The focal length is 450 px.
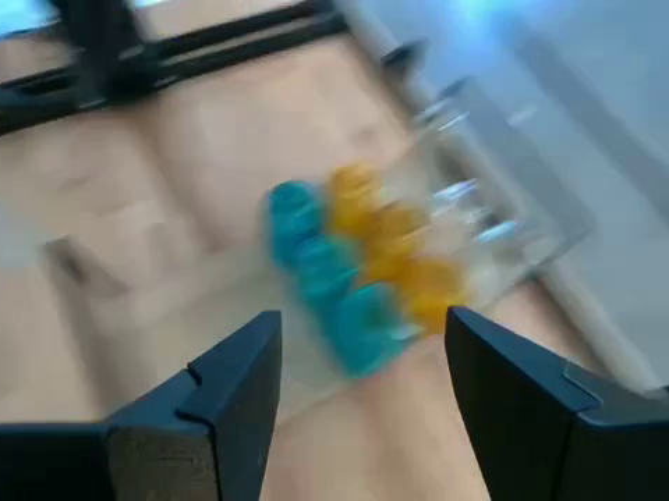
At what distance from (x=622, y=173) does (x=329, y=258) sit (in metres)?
1.786

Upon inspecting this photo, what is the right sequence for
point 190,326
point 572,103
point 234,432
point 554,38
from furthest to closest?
1. point 554,38
2. point 572,103
3. point 190,326
4. point 234,432

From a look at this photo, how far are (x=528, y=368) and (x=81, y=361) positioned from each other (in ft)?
1.727

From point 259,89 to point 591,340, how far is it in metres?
0.565

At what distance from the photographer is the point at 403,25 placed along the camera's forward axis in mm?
2046

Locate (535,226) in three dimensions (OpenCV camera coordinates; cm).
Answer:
(18.1, -2.2, 41.3)

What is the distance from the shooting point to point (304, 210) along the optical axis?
43.2 centimetres

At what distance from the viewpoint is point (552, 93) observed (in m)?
1.933

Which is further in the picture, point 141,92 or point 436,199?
point 141,92

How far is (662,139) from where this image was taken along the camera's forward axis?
1.870 m

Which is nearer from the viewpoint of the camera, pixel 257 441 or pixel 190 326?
pixel 257 441

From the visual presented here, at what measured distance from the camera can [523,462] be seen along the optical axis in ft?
0.239

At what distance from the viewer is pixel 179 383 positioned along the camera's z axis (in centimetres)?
6.8

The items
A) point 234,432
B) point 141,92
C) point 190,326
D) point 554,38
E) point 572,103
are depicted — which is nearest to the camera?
point 234,432

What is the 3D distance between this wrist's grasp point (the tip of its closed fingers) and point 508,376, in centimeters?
4.0

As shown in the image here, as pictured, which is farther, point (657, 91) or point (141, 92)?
point (657, 91)

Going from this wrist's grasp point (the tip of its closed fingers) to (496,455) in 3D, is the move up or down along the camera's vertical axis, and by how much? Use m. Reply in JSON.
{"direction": "down", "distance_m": 0.018}

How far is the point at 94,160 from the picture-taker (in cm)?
60.2

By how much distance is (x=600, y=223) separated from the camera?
1.662 m

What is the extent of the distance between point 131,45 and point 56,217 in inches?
9.79

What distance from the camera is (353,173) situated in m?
0.461

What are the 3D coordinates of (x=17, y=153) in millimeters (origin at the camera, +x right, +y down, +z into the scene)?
(-430, -131, 595)

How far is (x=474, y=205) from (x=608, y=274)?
54.13 inches

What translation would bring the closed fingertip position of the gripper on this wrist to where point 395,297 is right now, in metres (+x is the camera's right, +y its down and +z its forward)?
(0.042, 0.019, 0.262)

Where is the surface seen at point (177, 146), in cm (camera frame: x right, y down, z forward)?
(-21.9, -14.5, 62.4)

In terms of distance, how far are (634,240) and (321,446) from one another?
1616 millimetres

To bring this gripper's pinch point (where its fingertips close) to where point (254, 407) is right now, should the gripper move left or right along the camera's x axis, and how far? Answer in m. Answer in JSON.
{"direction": "left", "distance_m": 0.021}
